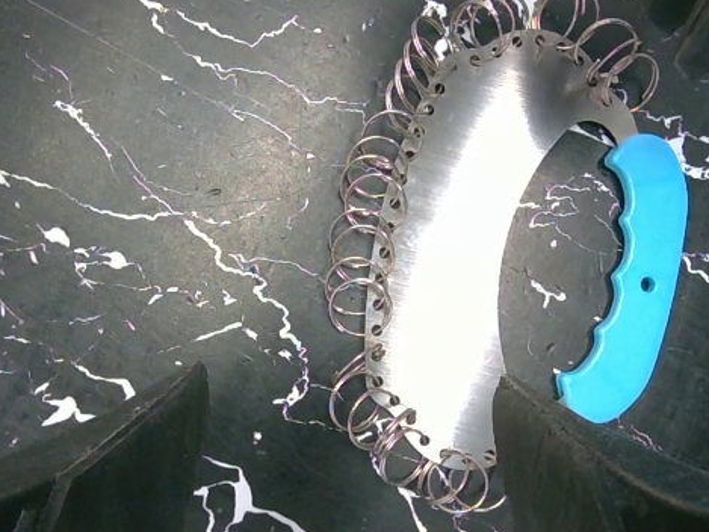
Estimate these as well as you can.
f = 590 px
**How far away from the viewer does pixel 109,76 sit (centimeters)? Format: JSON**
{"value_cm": 21.8}

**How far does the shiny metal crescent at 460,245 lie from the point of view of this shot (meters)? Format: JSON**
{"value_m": 0.229}

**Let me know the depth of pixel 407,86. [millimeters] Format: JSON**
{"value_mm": 232}

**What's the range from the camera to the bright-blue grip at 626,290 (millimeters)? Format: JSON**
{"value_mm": 234}

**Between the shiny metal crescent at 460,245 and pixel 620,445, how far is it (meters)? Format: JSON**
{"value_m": 0.140}

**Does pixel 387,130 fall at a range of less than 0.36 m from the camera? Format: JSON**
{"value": true}

